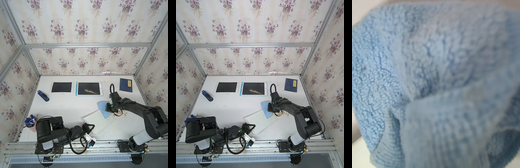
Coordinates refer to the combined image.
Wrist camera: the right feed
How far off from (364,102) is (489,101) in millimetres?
85

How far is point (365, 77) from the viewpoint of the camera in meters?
0.09

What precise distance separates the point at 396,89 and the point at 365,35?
3.8 cm

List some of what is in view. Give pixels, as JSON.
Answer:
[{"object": "light blue cloth", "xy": [454, 74]}]

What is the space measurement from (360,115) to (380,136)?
0.068ft

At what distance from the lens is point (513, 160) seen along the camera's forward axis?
9.7 cm

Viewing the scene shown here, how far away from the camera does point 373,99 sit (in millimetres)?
93

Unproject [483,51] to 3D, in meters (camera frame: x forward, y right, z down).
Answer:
(0.071, 0.027, -0.017)

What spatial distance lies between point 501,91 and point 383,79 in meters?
0.07

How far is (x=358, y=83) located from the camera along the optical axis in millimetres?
94

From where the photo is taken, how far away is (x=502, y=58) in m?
0.07

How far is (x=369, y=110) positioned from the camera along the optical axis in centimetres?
9.5

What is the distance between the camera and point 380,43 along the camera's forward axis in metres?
0.08

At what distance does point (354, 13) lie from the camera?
0.11m

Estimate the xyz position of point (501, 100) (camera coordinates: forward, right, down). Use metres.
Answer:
(0.073, 0.037, 0.009)
